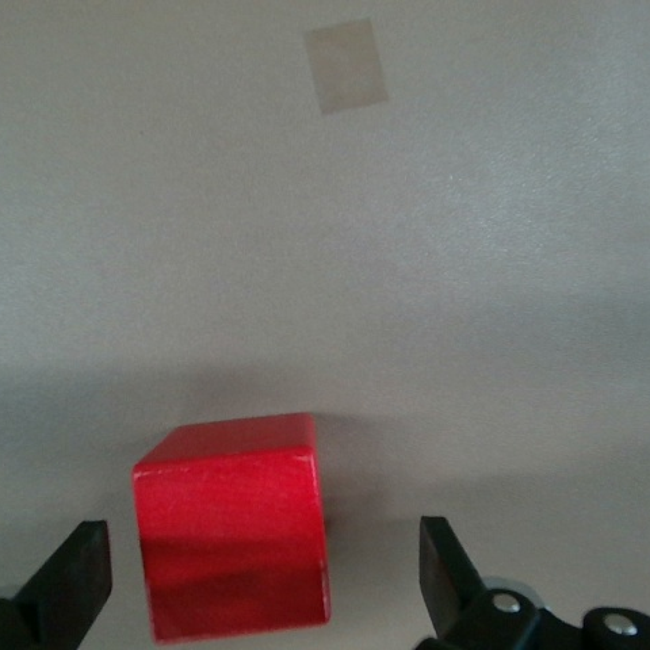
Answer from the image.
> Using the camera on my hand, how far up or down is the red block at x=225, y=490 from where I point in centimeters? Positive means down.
-2.2
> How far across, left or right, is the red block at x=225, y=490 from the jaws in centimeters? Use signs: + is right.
-1.0
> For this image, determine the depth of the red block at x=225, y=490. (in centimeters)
14.0
